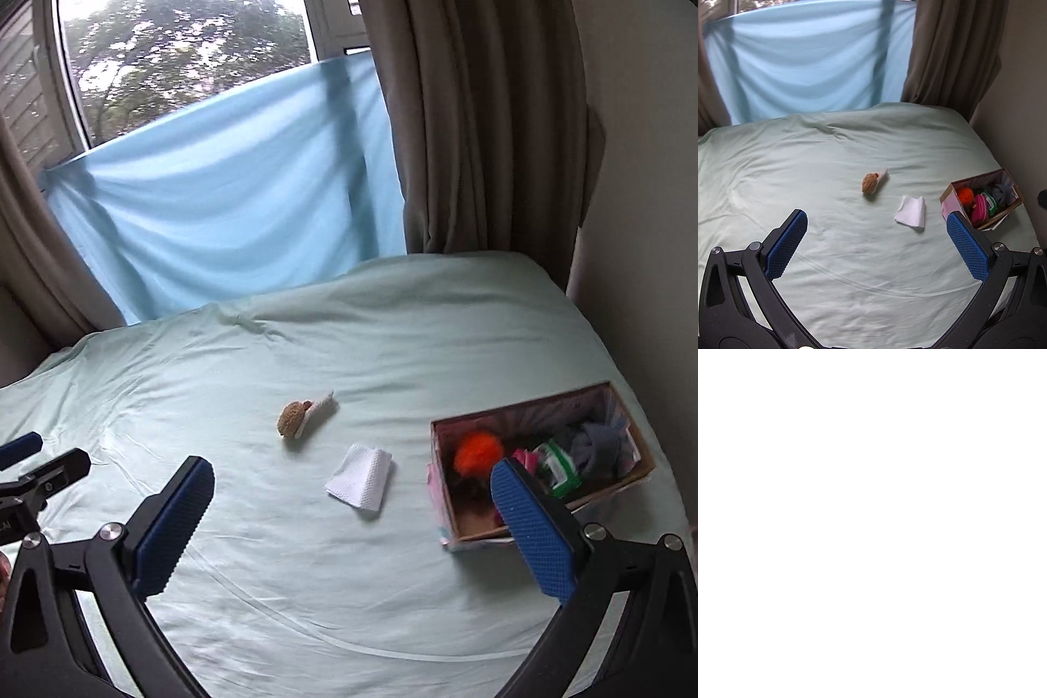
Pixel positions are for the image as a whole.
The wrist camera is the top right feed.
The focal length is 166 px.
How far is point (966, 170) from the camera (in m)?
0.647
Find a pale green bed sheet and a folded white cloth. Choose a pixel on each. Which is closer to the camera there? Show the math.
Pale green bed sheet: at (797, 166), depth ≈ 55.9 cm
Folded white cloth: at (911, 213), depth ≈ 49.6 cm
Compare the depths: 49.6 < 55.9
Answer: folded white cloth
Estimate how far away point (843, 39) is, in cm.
68.7
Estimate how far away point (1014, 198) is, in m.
0.488
